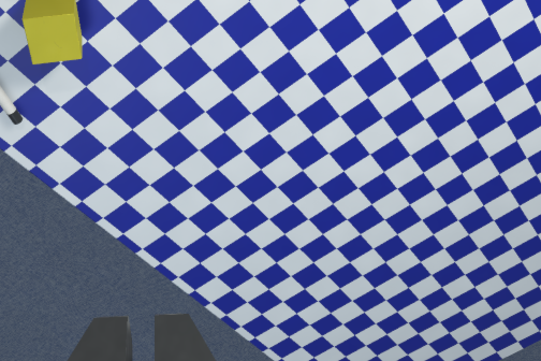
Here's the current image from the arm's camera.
> Relative to the hand, does the cube at (53, 29) fall on the left or right?
A: right
B: left
B
> Sideways distance, fingertips to the point at (187, 140)?
A: left by 2.5 cm
B: right by 2.5 cm
B
> how far forward must the claw go to be level with the cube at (53, 29)
A: 30.2 cm
B: 55.0 cm
A
> how far sideways is the point at (167, 75) from the tool tip
Give it in centimetres.
right by 0.9 cm
> How far forward is the point at (187, 140), measured from the fingertips along where the gripper points?
A: 17.4 cm
B: 9.2 cm
C: 4.9 cm
D: 32.8 cm
D
